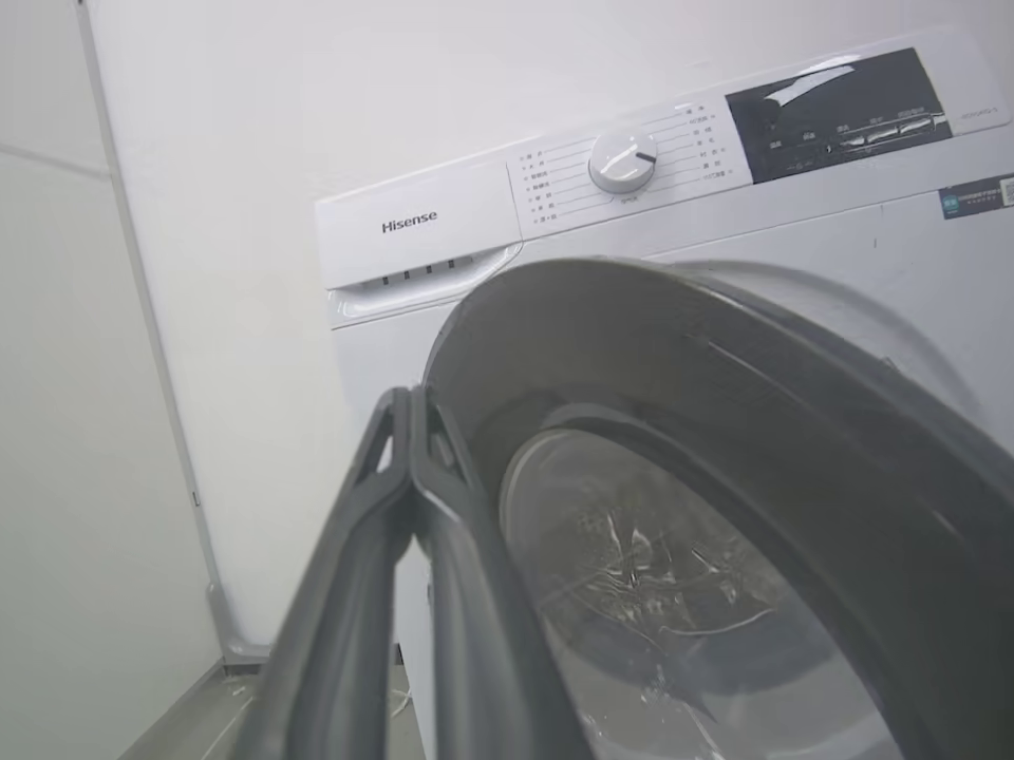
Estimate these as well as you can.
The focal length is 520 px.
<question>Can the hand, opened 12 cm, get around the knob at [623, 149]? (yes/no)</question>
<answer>yes</answer>
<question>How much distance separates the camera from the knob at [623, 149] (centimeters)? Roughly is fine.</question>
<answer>46</answer>
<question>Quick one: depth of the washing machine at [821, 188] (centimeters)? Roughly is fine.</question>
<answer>42</answer>
